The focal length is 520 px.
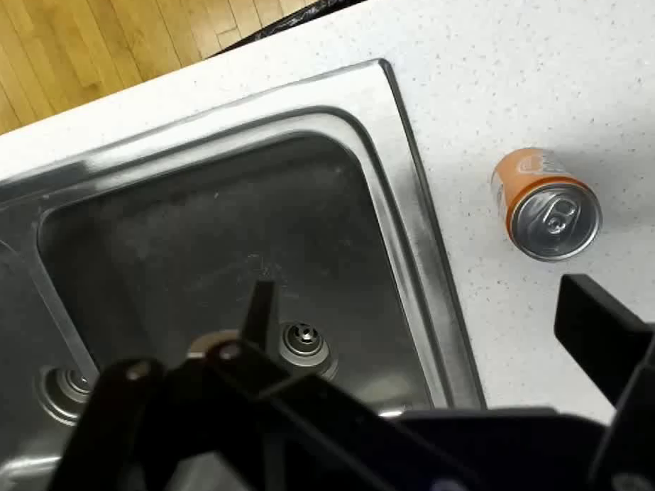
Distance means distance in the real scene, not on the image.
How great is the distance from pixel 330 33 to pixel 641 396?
1.248 ft

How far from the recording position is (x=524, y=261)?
1.480 feet

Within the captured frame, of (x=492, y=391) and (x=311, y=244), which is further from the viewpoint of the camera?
(x=311, y=244)

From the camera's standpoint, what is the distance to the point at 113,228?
0.64 m

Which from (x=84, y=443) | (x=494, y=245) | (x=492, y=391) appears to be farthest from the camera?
(x=492, y=391)

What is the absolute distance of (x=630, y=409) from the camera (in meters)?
0.09

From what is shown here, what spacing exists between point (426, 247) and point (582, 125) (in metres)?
0.16

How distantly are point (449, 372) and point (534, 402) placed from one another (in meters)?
0.09

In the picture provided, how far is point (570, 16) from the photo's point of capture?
376 mm

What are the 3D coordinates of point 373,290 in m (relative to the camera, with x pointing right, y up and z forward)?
(0.056, -0.055, 0.634)

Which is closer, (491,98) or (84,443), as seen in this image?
(84,443)

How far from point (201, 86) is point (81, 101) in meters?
1.19

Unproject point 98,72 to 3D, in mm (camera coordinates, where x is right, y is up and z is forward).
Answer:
(-627, 474, 1407)

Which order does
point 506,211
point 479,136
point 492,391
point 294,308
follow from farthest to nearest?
1. point 294,308
2. point 492,391
3. point 479,136
4. point 506,211

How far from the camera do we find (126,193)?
0.62m

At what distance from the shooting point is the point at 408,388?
0.66 m

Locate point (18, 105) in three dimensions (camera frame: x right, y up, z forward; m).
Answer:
(-0.897, 0.406, 1.485)

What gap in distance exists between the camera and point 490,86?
403mm

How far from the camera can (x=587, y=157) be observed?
16.14 inches

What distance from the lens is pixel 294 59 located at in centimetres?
42.3

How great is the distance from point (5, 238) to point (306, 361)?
39.6cm

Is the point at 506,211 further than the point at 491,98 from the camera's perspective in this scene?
No

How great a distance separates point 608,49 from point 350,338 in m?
0.43
